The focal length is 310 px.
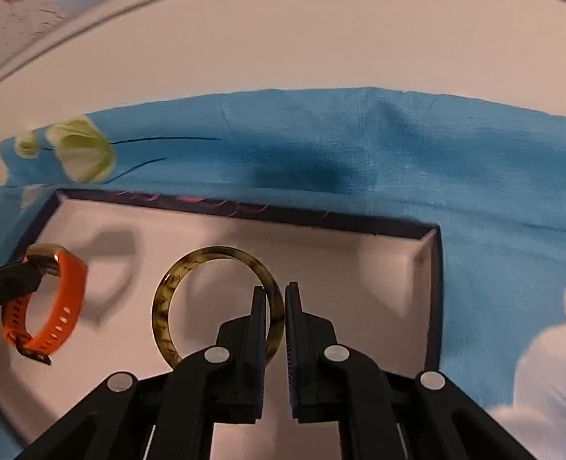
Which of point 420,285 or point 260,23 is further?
point 260,23

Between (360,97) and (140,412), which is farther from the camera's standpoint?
(360,97)

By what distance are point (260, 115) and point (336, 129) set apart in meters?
0.058

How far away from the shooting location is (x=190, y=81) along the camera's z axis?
0.755 ft

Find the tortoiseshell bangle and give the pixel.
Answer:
[165,304]

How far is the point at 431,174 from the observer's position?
0.206 meters

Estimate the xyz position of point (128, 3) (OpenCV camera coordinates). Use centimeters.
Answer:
(-12.2, -17.9, 17.5)

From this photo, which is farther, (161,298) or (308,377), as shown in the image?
(161,298)

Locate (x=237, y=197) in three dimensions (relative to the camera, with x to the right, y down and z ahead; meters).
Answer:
(-0.026, -0.018, 0.175)

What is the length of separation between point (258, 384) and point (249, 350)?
0.012 meters

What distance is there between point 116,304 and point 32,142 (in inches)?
12.83

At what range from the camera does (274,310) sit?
125 millimetres

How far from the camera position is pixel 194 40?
0.199 metres

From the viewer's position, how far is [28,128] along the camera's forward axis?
323 mm

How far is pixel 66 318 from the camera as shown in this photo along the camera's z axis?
11.5 centimetres

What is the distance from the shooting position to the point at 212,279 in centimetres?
17.7

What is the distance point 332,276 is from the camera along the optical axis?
0.545 ft

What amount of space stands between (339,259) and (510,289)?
0.102m
